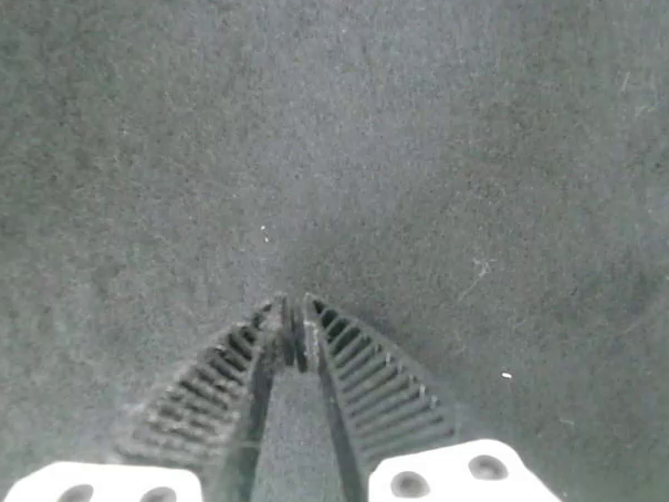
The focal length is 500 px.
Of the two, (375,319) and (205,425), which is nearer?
(205,425)

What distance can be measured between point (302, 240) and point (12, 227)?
0.071 metres

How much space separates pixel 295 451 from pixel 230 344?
0.043m

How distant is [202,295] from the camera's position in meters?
0.129

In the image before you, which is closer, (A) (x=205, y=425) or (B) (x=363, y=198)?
(A) (x=205, y=425)

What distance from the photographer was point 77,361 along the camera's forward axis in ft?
0.419

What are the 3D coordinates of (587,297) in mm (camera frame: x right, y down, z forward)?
(70, 13, 139)

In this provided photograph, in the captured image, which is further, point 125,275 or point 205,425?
point 125,275

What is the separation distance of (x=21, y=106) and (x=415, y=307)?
111 mm

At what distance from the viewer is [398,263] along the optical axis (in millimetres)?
134

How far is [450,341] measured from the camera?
5.38 inches

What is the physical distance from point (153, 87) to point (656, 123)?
133mm

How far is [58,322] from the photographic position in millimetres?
126

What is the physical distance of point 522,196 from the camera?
0.135 m

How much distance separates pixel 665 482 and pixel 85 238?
173 mm

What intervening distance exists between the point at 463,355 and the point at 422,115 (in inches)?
2.56

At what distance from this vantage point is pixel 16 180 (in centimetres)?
12.3

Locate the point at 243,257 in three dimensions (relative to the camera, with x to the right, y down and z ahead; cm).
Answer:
(-2.3, 0.2, 12.9)

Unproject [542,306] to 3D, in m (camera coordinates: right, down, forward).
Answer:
(0.057, 0.015, 0.138)

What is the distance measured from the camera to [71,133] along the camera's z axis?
0.405 ft

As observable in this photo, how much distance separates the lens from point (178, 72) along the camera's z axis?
0.409 ft
